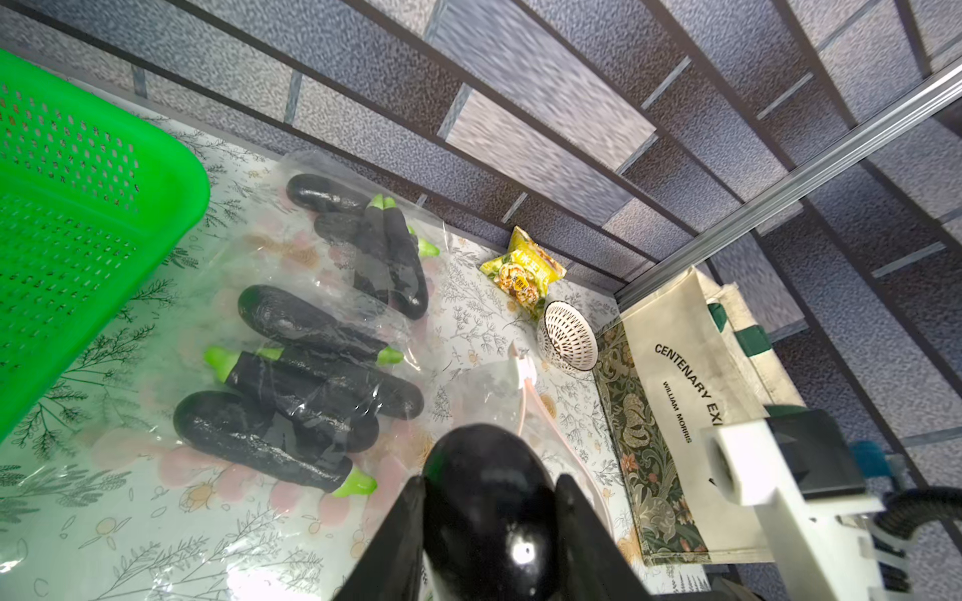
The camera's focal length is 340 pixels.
Question: my fingertips and the dark purple eggplant located at (486,495): how far apart?
Answer: 1.3 cm

